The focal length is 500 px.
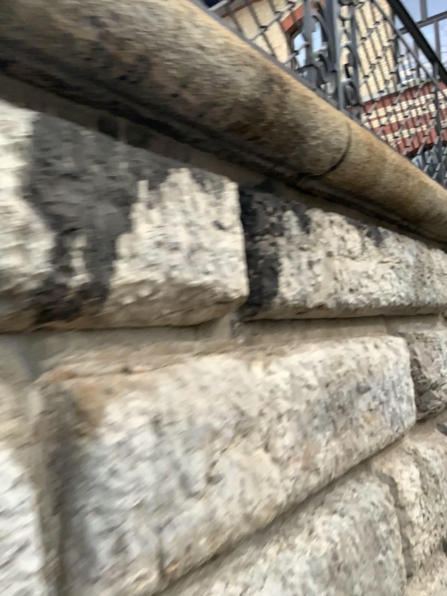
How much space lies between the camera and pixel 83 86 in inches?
33.5

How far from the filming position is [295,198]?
4.89 ft

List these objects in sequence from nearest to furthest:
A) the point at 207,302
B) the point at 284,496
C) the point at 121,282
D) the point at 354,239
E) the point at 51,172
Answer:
1. the point at 51,172
2. the point at 121,282
3. the point at 207,302
4. the point at 284,496
5. the point at 354,239

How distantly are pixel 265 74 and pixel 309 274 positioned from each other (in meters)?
0.55

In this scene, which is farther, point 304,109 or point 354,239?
point 354,239

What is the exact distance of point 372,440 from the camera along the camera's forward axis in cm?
156

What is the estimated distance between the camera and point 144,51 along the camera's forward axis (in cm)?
80

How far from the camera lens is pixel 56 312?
2.49 ft

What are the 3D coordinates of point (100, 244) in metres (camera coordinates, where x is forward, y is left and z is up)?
(0.79, 0.19, 0.07)

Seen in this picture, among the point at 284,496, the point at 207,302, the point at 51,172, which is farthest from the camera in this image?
the point at 284,496

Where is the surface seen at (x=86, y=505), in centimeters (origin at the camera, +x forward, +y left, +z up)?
(74, 20, -32)

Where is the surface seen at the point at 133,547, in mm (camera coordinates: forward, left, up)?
(760, 137, -389)

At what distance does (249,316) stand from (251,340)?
6 centimetres

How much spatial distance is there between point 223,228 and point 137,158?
26cm

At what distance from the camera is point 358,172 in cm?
156

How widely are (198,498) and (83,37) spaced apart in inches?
30.2

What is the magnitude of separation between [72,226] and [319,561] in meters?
0.92

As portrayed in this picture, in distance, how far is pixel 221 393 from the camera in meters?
0.98

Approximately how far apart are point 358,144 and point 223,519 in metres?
1.10

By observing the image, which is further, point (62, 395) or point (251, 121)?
point (251, 121)

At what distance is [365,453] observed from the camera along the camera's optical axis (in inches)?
59.8

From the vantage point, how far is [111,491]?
29.7 inches

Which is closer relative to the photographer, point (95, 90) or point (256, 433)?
point (95, 90)
